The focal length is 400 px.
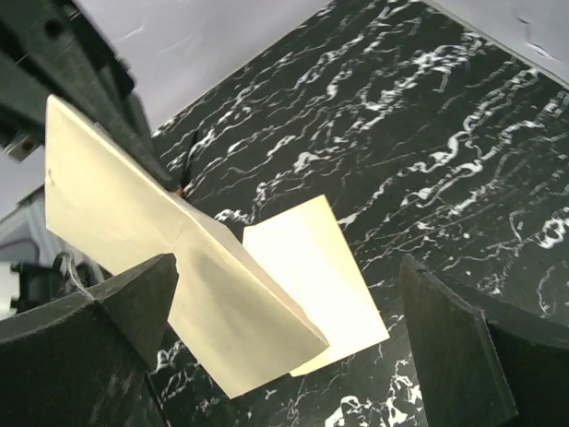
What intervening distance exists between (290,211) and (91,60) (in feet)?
1.326

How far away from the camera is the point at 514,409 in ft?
0.220

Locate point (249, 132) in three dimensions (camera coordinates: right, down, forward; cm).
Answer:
(-5.8, -13.6, 67.8)

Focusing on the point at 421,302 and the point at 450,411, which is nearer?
the point at 450,411

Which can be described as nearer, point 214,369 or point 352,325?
point 214,369

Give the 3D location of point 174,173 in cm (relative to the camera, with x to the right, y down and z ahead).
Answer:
(-18.5, -6.7, 68.9)

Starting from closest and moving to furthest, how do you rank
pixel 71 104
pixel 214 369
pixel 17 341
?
pixel 17 341 < pixel 71 104 < pixel 214 369

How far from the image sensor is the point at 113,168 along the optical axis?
16.8 centimetres

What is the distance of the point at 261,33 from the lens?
0.768m

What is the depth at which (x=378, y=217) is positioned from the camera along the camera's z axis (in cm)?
54.1

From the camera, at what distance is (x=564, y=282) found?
0.436m

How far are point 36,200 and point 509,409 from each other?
86.3 centimetres

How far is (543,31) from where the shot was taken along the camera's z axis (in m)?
0.546

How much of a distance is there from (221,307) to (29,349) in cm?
11.0

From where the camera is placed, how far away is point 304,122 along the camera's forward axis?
0.650 meters

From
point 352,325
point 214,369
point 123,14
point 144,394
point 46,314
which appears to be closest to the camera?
point 46,314

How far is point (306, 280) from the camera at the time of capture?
0.533m

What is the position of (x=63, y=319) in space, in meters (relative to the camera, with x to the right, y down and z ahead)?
(-0.046, 0.022, 0.086)

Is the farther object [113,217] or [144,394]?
[144,394]

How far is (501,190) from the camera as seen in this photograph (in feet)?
1.652

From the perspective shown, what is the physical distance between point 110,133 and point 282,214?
1.365 ft

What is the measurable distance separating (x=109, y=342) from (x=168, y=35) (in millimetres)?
693

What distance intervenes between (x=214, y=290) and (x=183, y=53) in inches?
25.78
